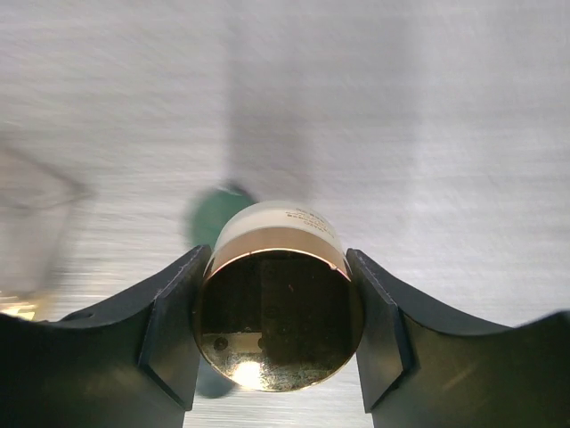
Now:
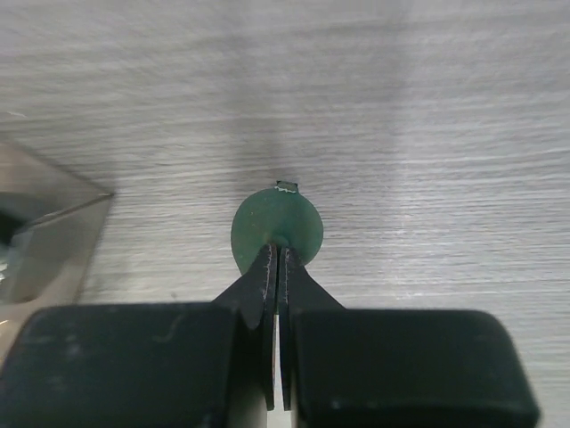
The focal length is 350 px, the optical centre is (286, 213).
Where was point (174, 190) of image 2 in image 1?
[143, 191]
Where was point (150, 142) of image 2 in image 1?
[125, 151]
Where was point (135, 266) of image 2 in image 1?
[110, 253]
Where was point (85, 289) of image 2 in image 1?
[68, 272]
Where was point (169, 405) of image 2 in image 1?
on the gripper
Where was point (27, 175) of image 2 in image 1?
[21, 174]
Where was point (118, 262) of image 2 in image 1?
[96, 250]
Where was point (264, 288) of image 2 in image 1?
on the gripper
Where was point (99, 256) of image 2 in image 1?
[80, 244]
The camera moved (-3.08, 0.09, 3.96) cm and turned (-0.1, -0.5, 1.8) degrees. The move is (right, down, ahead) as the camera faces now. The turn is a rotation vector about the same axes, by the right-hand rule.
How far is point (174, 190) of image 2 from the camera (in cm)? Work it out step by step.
Same point in image 1: (143, 191)
Lens distortion: small
Without the rotation = (143, 191) rotated by (0.1, 0.5, -1.8) degrees = (146, 195)
Shift in x = 146 - 174 = -28 px
Pixels from centre = 146 - 286 = -140 px
Depth = (focal length * move right - pixels from centre * move ahead) / shift = (350 * (-3.08) - (-140) * 3.96) / (-28) = (-1078 - (-554.4)) / (-28) = -523.6 / (-28) = 18.7 cm
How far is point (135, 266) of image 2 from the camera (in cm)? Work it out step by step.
Same point in image 1: (110, 253)
Lens distortion: small
Without the rotation = (110, 253) rotated by (0.1, 0.5, -1.8) degrees = (115, 258)
Shift in x = 115 - 135 = -20 px
Pixels from centre = 115 - 286 = -171 px
Depth = (focal length * move right - pixels from centre * move ahead) / shift = (350 * (-3.08) - (-171) * 3.96) / (-20) = (-1078 - (-677.16)) / (-20) = -400.84 / (-20) = 20.0 cm
